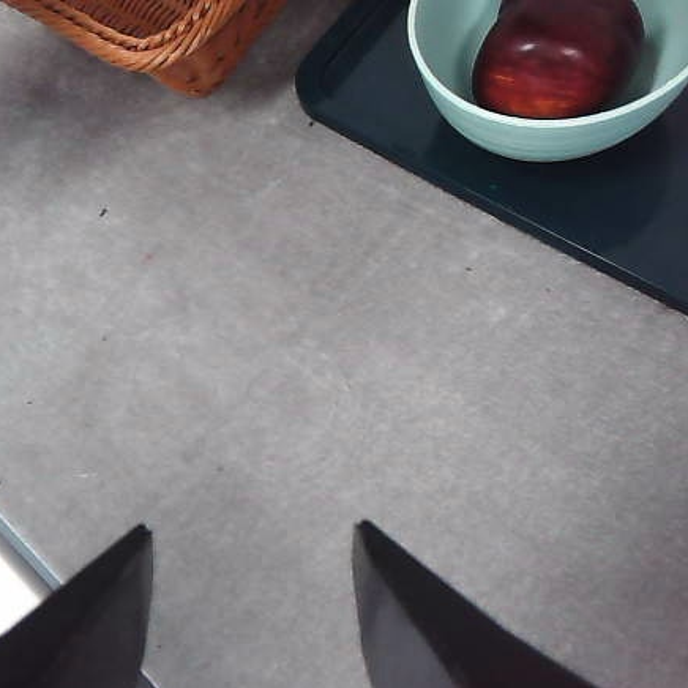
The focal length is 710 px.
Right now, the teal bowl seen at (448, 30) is 11.3 inches from the gripper tips.
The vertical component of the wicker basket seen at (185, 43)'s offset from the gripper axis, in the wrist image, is 3.8 inches up.
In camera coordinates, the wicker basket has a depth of 13.2 inches.
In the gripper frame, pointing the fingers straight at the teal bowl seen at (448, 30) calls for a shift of 3.5 inches right and 4.0 inches up.
